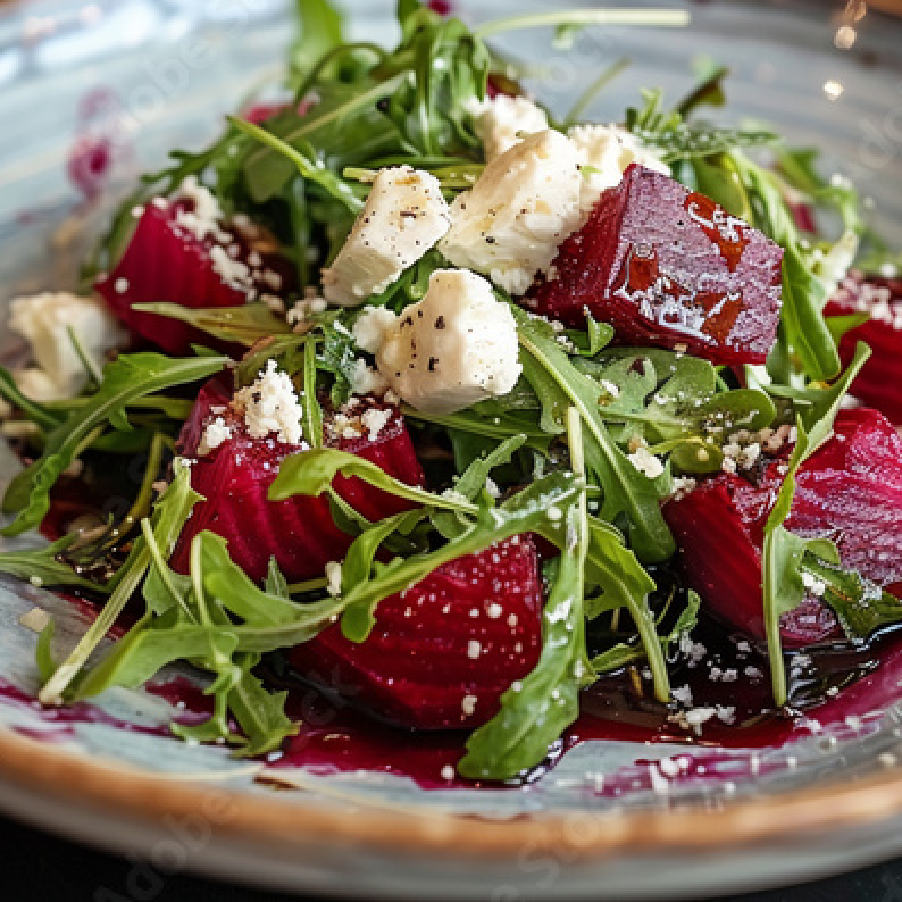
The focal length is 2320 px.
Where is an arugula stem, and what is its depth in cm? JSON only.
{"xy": [589, 19], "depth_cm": 46.0}
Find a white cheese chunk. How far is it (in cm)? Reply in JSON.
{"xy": [516, 212], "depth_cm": 38.5}
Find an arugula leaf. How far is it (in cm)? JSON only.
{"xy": [555, 660], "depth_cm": 35.8}
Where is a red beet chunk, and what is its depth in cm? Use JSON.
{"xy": [819, 510], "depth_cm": 38.4}
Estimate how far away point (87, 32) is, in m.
0.504
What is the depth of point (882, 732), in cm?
36.2
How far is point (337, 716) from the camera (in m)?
0.367
